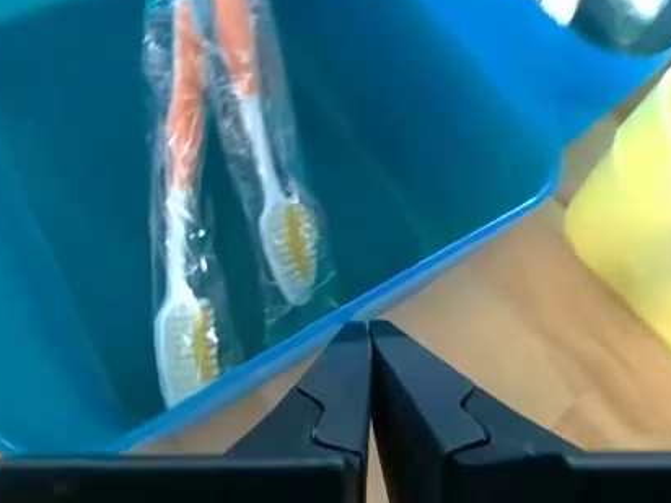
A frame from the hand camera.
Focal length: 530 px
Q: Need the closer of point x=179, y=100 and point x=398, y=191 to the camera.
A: Point x=179, y=100.
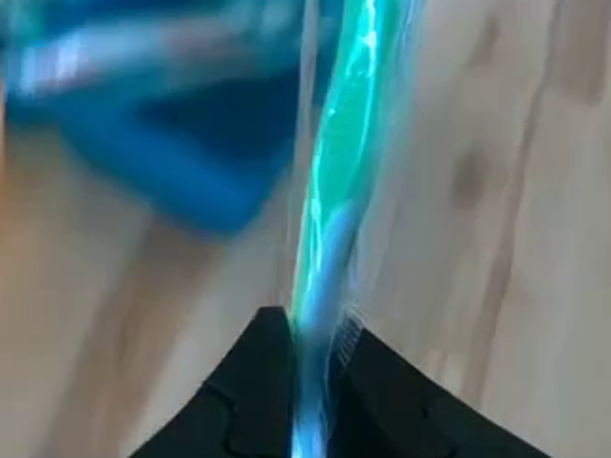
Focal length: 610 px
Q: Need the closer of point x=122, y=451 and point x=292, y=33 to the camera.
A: Point x=122, y=451.
